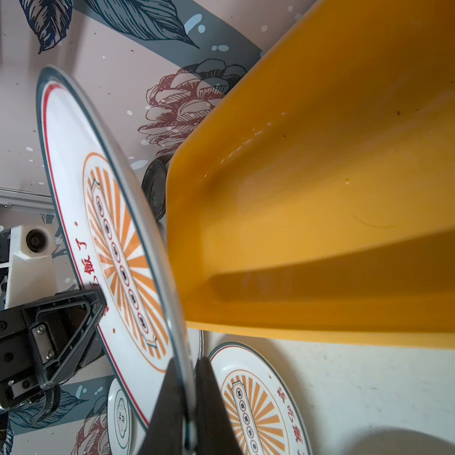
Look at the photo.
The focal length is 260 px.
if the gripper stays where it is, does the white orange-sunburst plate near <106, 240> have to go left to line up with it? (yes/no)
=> No
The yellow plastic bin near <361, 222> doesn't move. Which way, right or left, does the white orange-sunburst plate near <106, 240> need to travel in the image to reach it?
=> right
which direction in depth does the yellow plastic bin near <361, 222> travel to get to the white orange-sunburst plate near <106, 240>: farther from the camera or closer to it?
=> closer
